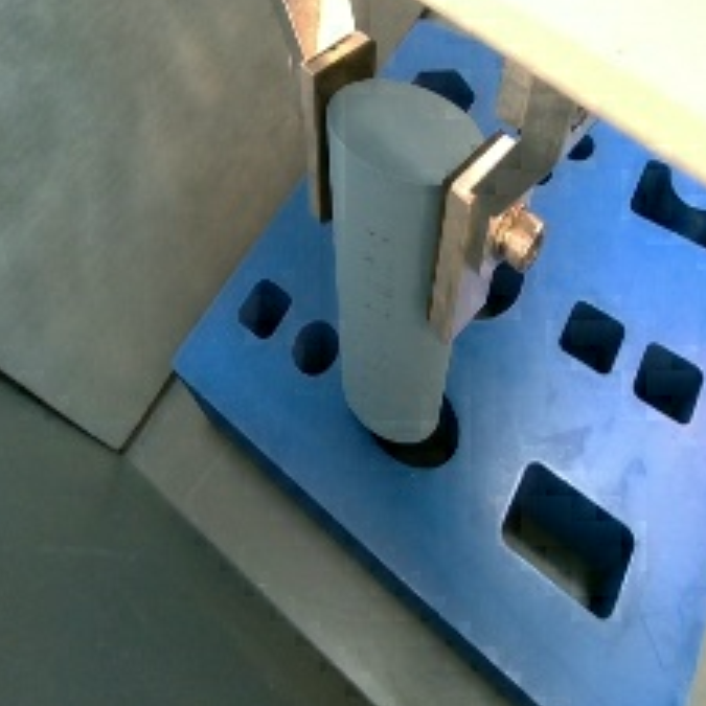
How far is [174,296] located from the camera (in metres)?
0.291

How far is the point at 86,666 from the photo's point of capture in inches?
5.12

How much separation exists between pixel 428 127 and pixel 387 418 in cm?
8.7

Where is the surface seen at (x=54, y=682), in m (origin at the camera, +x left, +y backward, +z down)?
(0.072, -0.119, 0.060)

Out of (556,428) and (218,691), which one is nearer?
(218,691)

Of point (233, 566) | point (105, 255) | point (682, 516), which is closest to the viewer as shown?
point (682, 516)

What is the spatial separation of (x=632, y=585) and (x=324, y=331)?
151mm

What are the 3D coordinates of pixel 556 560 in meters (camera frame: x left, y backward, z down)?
(-0.095, -0.225, 0.072)

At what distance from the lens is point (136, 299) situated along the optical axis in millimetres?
280

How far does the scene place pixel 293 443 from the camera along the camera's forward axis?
0.215 m

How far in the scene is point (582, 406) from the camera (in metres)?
0.203

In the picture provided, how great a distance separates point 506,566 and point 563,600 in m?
0.021

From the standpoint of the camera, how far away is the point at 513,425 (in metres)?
0.204

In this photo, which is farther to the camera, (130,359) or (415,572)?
(130,359)

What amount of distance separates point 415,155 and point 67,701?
13.1 centimetres

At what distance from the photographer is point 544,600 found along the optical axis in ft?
0.581

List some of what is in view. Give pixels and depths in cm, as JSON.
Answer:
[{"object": "board", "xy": [343, 415], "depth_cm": 21.7}]

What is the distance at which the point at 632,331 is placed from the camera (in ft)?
0.698
